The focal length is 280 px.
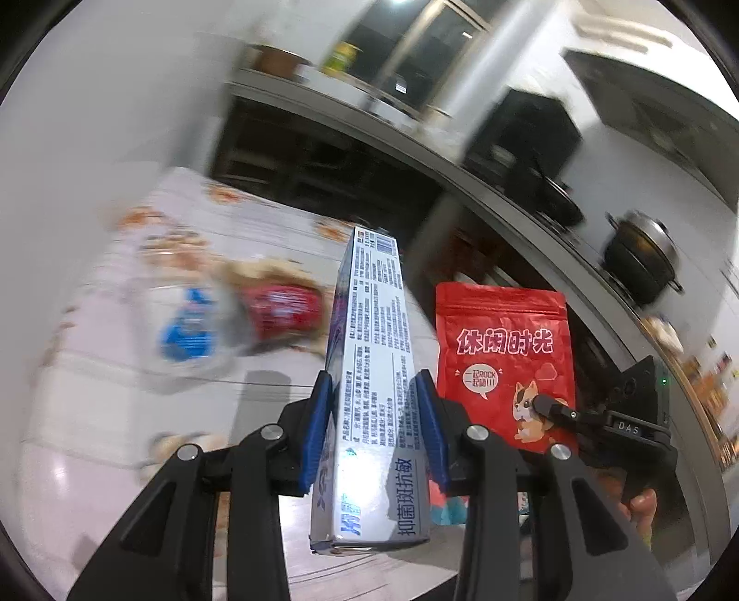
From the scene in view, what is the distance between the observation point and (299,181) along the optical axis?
4.318 ft

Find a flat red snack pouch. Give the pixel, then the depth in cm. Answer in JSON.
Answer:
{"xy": [506, 361], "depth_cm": 22.3}

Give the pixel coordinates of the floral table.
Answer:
[116, 416]

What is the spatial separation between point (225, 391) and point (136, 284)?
0.578 ft

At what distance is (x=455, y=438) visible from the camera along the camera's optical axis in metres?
0.077

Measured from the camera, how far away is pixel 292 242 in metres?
0.523

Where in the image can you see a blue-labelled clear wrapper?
[190,333]

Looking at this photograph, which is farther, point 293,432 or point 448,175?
point 448,175

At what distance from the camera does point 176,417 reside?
195 mm

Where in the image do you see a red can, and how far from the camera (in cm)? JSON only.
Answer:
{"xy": [282, 310], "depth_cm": 28.5}

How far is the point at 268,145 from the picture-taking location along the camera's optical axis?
1.216 meters

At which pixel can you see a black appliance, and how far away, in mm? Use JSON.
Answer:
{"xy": [522, 139], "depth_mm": 1094}

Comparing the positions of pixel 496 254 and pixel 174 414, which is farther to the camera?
pixel 496 254

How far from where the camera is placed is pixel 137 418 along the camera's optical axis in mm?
169

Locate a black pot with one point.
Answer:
(642, 254)

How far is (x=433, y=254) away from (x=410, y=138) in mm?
506

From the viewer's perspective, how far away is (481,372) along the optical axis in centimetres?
22.3

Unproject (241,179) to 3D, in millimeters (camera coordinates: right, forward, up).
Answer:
(-682, 1280, 694)

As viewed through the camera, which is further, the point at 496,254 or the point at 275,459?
the point at 496,254

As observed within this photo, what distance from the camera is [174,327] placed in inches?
9.04

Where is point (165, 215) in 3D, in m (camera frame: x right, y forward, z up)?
(-0.339, 0.361, 0.157)

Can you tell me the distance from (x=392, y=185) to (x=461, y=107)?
0.750m

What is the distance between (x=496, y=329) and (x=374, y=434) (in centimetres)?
18.3
